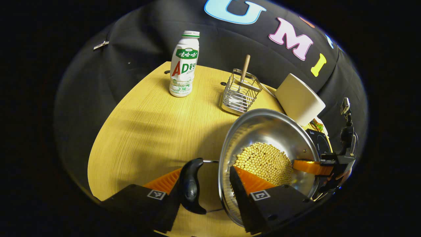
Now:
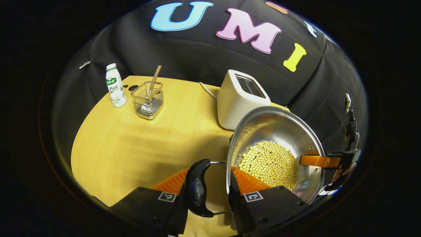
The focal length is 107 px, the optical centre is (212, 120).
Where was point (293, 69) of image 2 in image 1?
[316, 75]
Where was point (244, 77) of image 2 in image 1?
[301, 82]
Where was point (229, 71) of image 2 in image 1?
[292, 75]
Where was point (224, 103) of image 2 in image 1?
[296, 103]
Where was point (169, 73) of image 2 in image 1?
[216, 65]
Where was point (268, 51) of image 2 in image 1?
[303, 58]
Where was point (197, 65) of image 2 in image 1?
hidden
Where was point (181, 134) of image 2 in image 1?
hidden
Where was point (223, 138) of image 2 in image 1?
hidden
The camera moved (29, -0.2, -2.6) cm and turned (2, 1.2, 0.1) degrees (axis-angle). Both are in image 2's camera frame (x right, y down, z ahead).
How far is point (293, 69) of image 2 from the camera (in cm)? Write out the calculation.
In image 1: (316, 75)
Lens distortion: too large to triangulate
Estimated depth ≈ 54.3 cm
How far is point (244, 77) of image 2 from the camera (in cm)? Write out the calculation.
In image 1: (301, 82)
Lens distortion: too large to triangulate
Estimated depth ≈ 37.8 cm
